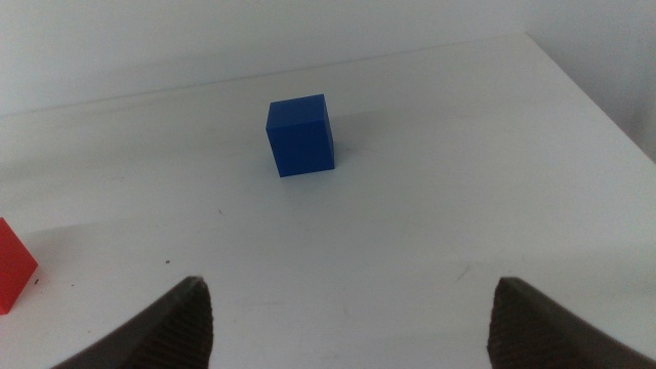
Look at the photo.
**The blue cube at pixel 302,135 or the red cube at pixel 12,268 — which is the hand nearer to?**
The blue cube.

